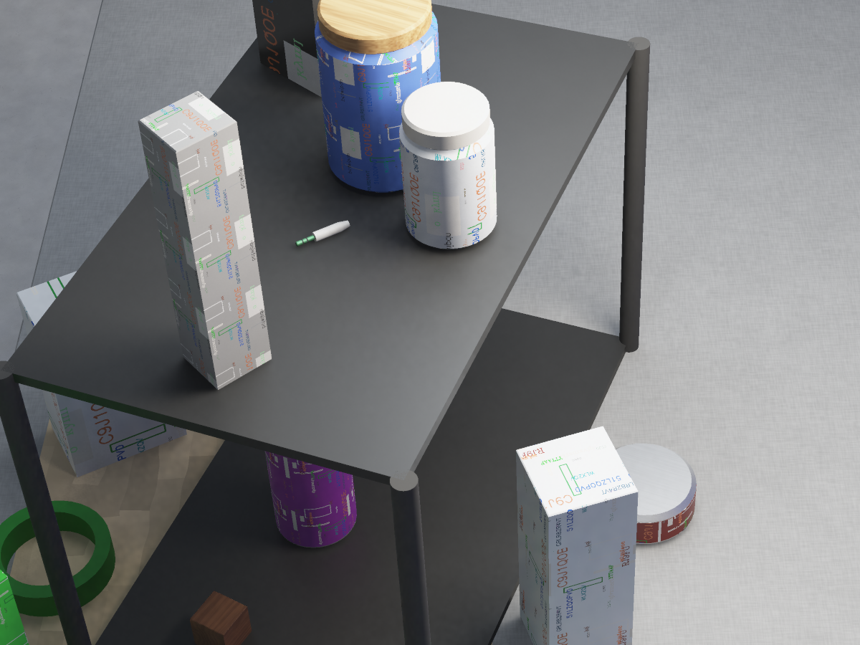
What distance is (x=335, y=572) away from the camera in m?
1.544

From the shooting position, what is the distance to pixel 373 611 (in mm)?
1514

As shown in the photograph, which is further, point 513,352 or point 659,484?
point 513,352

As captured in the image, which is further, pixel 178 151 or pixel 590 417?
pixel 590 417

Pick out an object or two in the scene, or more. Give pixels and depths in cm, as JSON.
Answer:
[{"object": "cube", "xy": [221, 621], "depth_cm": 147.5}, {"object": "plug", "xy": [325, 232], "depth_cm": 134.5}]

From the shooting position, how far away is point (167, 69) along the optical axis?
2054 mm

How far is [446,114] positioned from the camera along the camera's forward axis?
127.6cm

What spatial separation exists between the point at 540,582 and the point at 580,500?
0.327ft

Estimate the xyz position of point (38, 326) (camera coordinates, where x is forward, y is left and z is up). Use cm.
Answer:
(129.9, 26.3, -0.3)

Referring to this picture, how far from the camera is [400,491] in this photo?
1179 mm

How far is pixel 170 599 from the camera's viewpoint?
1532 millimetres

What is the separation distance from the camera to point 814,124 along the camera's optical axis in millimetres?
1937

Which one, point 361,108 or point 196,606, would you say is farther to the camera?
point 196,606

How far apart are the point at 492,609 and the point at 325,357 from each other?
0.338 meters

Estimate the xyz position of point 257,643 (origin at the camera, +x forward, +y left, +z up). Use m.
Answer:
(1.497, 0.133, -0.248)

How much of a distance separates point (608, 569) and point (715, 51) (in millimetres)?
802

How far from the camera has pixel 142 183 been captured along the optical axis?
1921 millimetres

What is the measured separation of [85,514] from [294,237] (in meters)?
0.365
